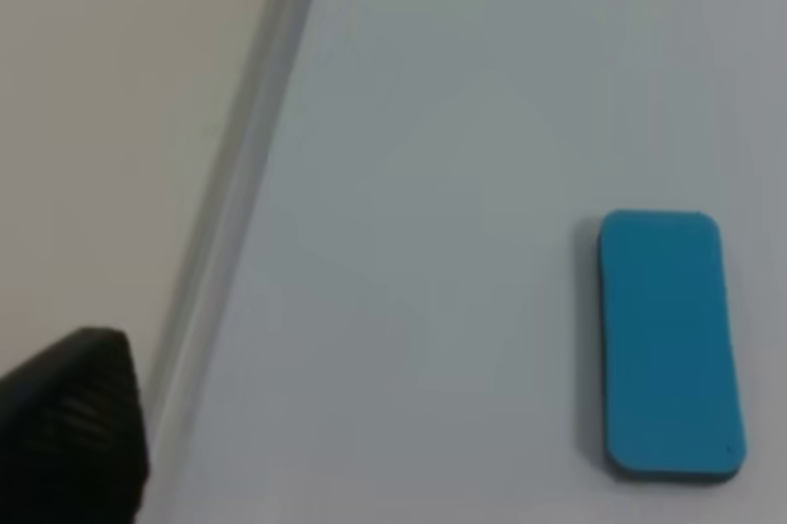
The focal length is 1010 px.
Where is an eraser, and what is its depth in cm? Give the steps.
Location: (673, 421)
Opposite edges: (603, 347), (730, 343)
Apparent size = sqrt((730 - 603)^2 + (347 - 343)^2) = 127 px
True size ≈ 4.7 cm
Distance = focal length * true size / apparent size = 1010 * 4.7 / 127 = 37.4 cm
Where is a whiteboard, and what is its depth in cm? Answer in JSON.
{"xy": [591, 5], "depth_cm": 51.0}
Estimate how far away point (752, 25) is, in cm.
50.2
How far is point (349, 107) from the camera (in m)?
0.462
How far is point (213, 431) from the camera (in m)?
0.359
